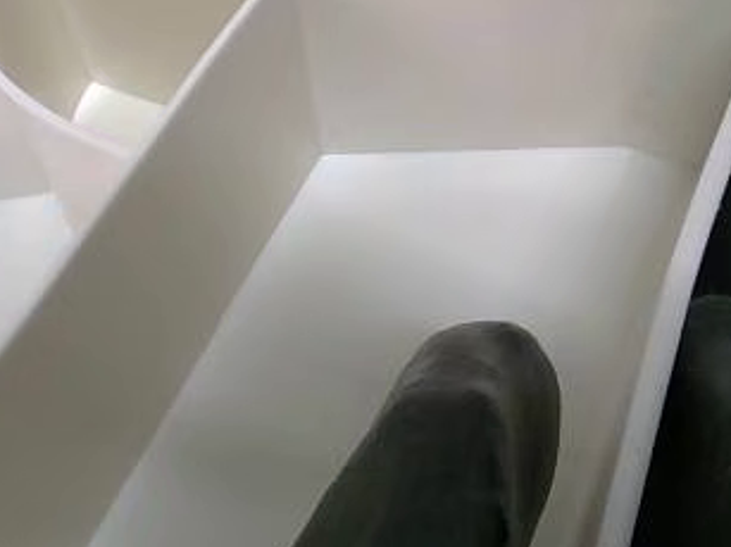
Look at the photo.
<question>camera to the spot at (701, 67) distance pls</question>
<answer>13.2 centimetres.</answer>
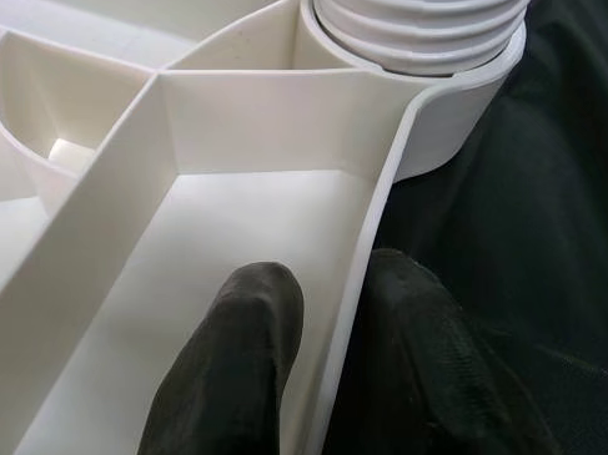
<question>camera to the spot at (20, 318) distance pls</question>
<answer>9.6 centimetres.</answer>
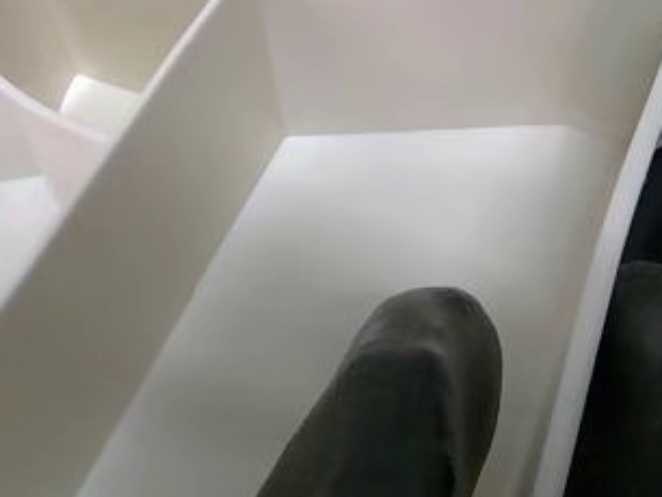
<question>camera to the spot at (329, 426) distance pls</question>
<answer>7.0 centimetres.</answer>
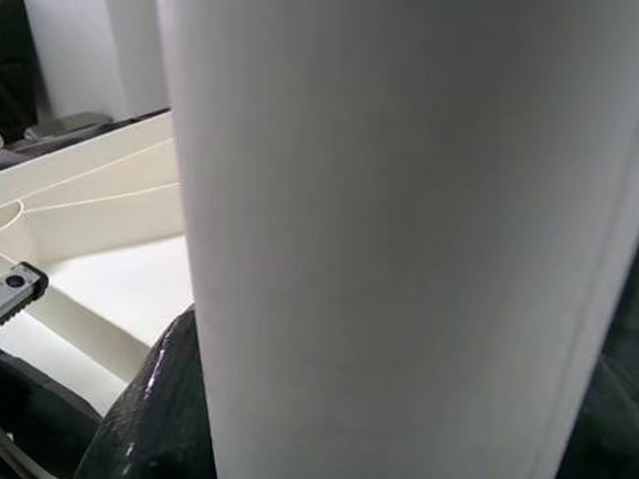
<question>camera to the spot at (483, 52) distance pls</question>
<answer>4.4 centimetres.</answer>
